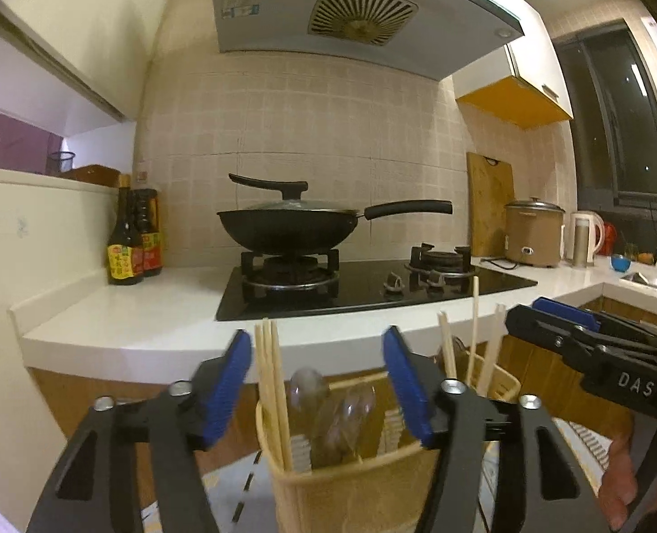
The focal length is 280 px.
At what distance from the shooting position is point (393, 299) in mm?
471

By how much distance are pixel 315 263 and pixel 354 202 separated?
38.6cm

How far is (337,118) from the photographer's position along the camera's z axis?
0.872 m

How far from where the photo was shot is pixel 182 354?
0.930 ft

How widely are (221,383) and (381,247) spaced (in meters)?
0.949

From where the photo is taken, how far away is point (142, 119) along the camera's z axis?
0.690 metres

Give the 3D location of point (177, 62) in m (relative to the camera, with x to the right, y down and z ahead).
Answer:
(-0.535, -0.737, 0.678)

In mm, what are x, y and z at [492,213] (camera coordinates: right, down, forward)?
(739, -238, 1073)

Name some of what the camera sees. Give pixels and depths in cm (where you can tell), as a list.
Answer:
- rice cooker [532,232]: 81.8 cm
- cutting board [489,205]: 106.6 cm
- black gas hob [363,286]: 57.3 cm
- white counter [147,317]: 37.1 cm
- lidded wok [290,229]: 50.5 cm
- kettle [583,237]

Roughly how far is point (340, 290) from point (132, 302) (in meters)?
0.416

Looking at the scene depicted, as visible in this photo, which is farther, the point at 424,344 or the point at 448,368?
the point at 424,344

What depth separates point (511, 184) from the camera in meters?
1.107

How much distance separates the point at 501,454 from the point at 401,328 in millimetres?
309

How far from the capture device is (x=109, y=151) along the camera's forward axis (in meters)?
0.652

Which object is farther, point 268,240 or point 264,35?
point 264,35

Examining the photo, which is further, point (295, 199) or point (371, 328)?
point (295, 199)

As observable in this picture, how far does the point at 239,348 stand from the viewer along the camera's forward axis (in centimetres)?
10.6

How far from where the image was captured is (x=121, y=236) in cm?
53.1
